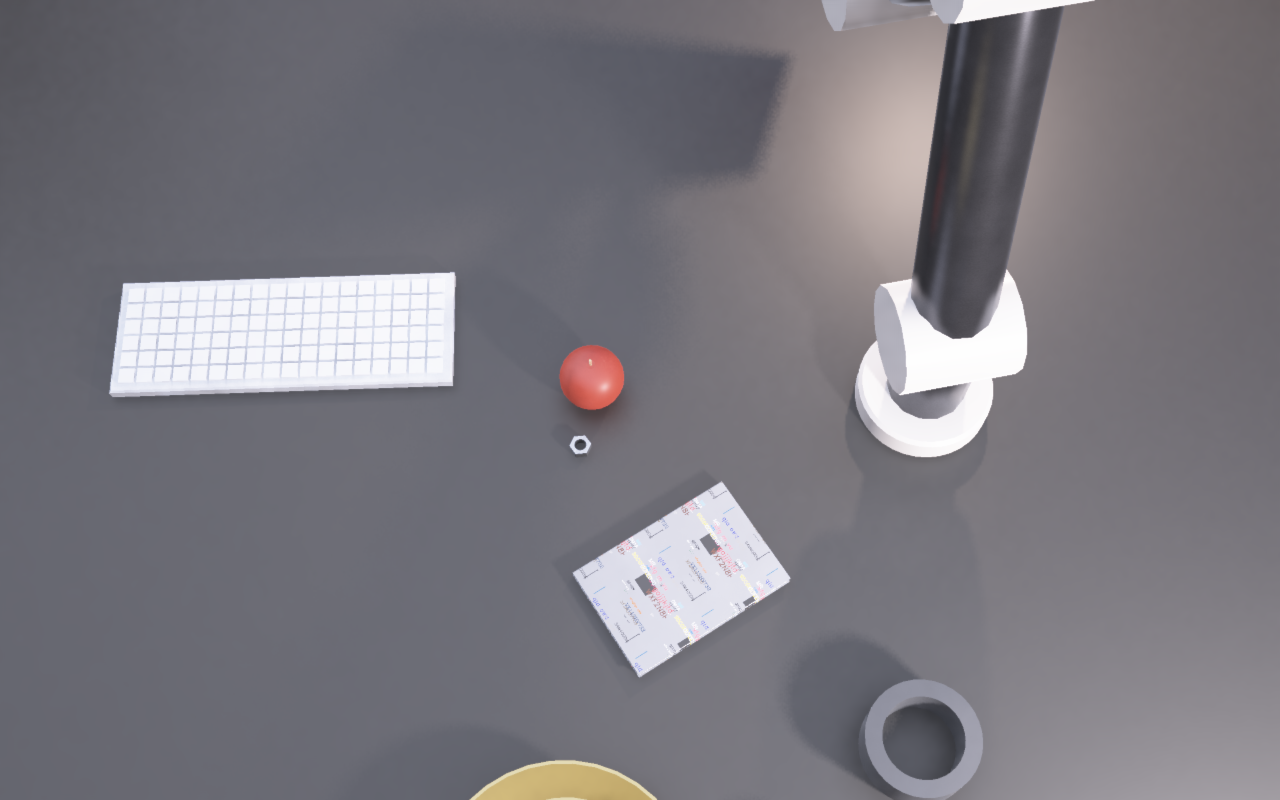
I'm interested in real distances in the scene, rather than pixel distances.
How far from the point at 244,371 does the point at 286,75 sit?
1.272 feet

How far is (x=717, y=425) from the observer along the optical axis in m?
1.501

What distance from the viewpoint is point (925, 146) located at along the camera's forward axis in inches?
64.45

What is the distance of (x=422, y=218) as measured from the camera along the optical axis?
160.6cm

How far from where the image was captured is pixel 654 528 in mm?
1445

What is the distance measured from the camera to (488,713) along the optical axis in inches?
54.45

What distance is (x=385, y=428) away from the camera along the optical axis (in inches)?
59.21

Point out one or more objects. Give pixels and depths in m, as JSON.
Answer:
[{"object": "book", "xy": [680, 578], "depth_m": 1.423}, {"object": "keyboard", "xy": [285, 335], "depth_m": 1.530}]

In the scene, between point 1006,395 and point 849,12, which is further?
point 1006,395

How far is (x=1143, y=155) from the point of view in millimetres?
1629

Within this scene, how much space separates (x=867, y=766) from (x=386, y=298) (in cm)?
69.0

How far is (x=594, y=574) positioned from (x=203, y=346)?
0.485 metres

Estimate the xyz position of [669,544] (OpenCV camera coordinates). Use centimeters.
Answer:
(2.9, 14.4, 143.8)

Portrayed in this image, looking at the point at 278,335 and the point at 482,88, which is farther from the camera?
the point at 482,88

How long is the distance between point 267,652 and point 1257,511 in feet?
3.267

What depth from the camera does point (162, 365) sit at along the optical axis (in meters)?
1.519

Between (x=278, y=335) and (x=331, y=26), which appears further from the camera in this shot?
(x=331, y=26)

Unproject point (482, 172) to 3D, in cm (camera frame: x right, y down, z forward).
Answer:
(-17.8, -25.6, 162.9)
